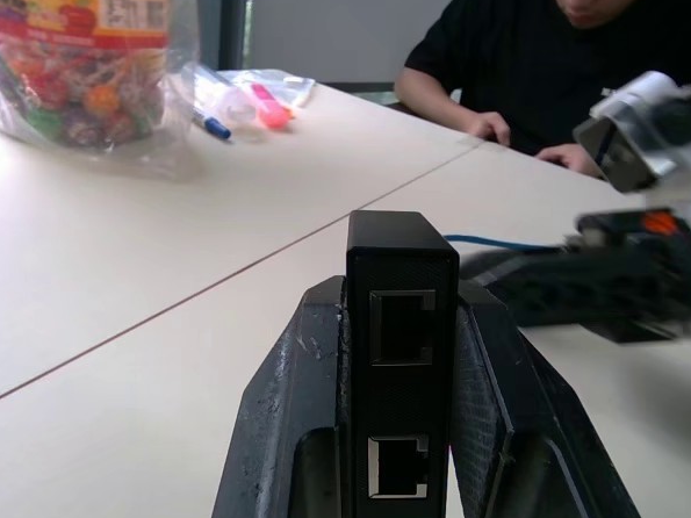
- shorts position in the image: not visible
